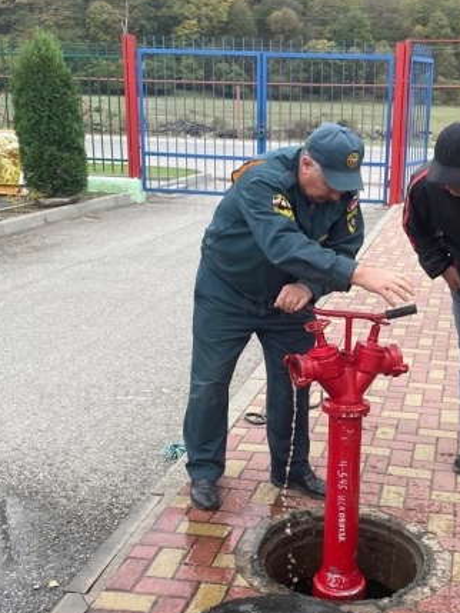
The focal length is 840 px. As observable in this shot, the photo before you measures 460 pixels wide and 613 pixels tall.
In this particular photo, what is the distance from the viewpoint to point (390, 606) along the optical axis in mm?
2801

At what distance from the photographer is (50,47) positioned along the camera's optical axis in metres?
12.8

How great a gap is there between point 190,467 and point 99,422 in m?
1.19

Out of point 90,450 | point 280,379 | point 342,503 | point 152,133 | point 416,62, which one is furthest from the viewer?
point 152,133

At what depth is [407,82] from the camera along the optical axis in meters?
12.2

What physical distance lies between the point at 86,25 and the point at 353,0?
10471 mm

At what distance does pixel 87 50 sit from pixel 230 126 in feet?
15.9

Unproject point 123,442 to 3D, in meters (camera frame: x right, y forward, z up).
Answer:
(-0.55, 4.44, -0.71)

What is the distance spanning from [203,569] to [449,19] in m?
29.7

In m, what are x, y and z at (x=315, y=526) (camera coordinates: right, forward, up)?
(0.35, 3.39, -0.90)

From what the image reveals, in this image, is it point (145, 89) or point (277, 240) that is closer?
point (277, 240)

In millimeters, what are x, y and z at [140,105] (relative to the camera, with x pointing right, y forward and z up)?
(-1439, 14218, 3287)

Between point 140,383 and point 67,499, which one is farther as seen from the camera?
point 140,383

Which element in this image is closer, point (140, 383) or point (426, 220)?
point (426, 220)

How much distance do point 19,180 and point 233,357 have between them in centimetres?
1102

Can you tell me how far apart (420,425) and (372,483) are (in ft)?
2.59

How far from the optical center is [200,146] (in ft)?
65.7

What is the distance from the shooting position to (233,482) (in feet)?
12.4

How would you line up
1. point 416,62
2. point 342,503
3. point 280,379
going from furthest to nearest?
point 416,62 → point 280,379 → point 342,503

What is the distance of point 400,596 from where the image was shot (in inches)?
113

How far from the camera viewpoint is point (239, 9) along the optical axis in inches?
1305

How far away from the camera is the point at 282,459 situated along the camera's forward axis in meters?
3.71

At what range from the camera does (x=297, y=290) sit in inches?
124
